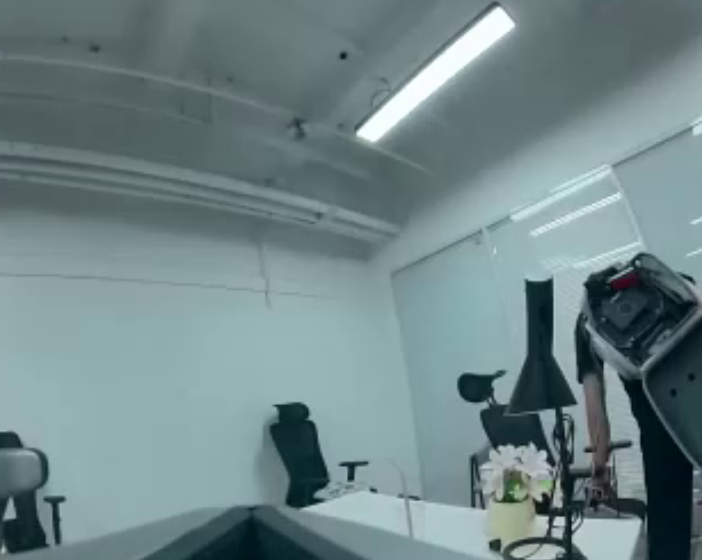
For this image, is the spot at pixel [74, 430] less than 10 feet away from the camera?
Answer: Yep
What's the depth to the spot at pixel [35, 275]? [feet] Use a full sentence.
Answer: In camera coordinates, the spot at pixel [35, 275] has a depth of 5.9 feet.
What distance is the spot at pixel [204, 316] from the camera at? [feet] Use a full sentence.
Answer: Measured from the camera, the spot at pixel [204, 316] is 8.4 feet away.
